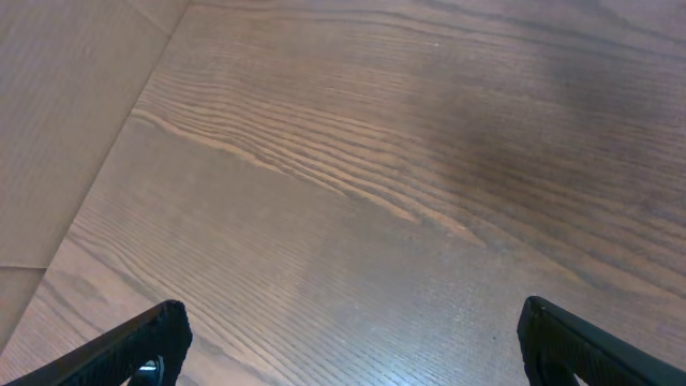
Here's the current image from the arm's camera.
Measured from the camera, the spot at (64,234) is 49 cm away.
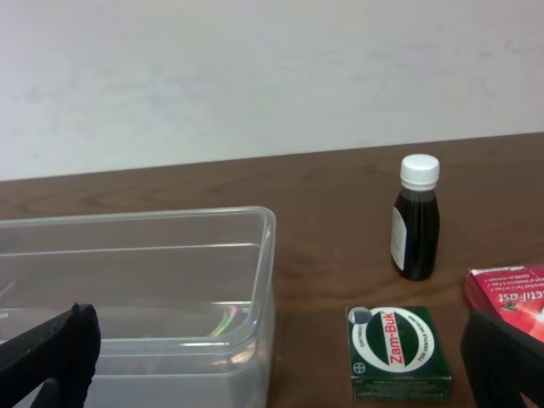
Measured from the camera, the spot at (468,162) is 52 cm away.
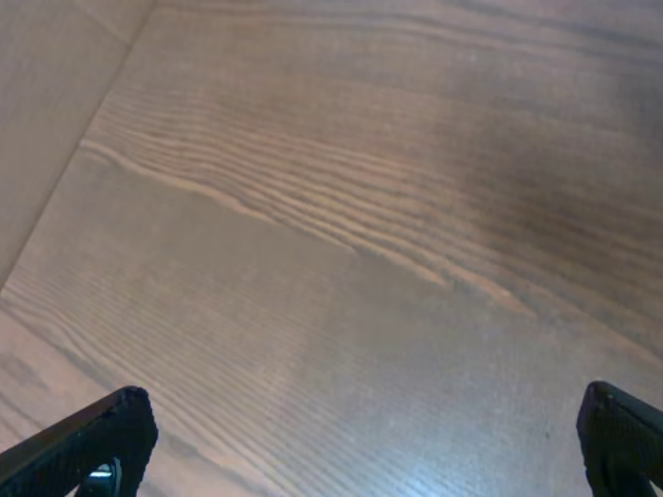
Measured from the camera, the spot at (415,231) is 33 cm away.
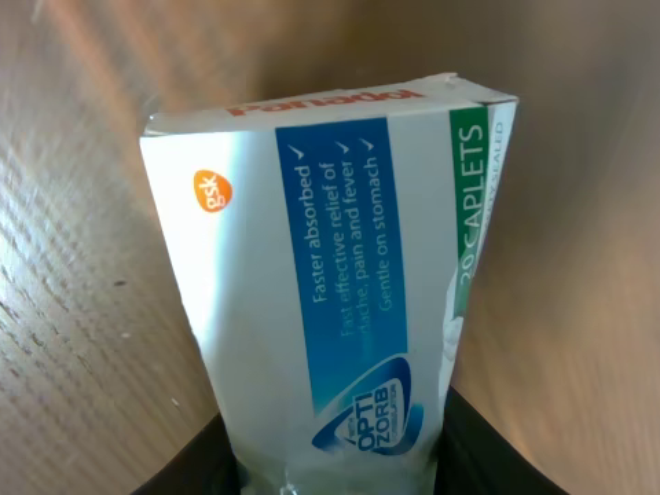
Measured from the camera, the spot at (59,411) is 11 cm away.
